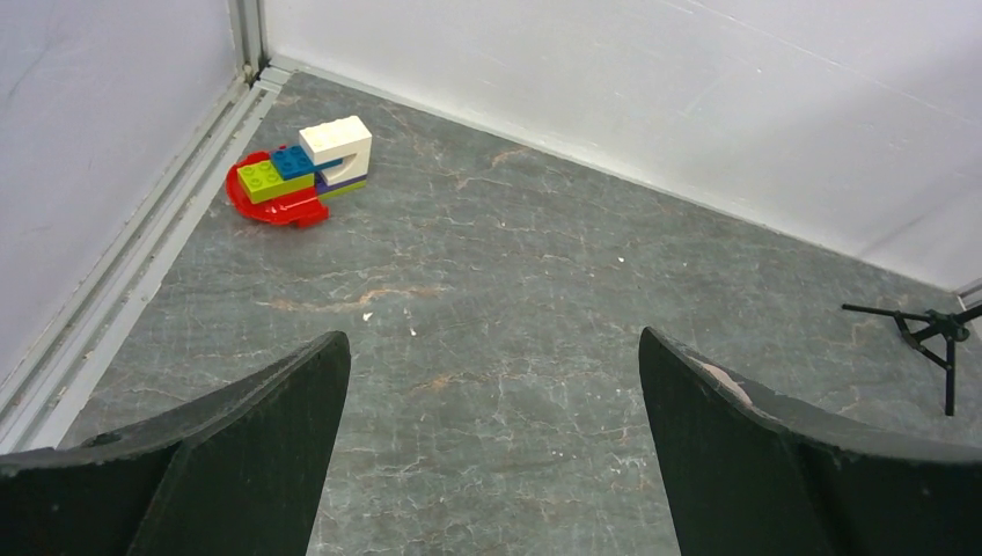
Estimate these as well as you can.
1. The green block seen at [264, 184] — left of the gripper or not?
Yes
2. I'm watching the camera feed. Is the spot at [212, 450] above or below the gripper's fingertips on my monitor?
Below
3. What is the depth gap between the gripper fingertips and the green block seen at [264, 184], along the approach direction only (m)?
0.297 m
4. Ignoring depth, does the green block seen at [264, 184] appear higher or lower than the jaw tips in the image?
Higher
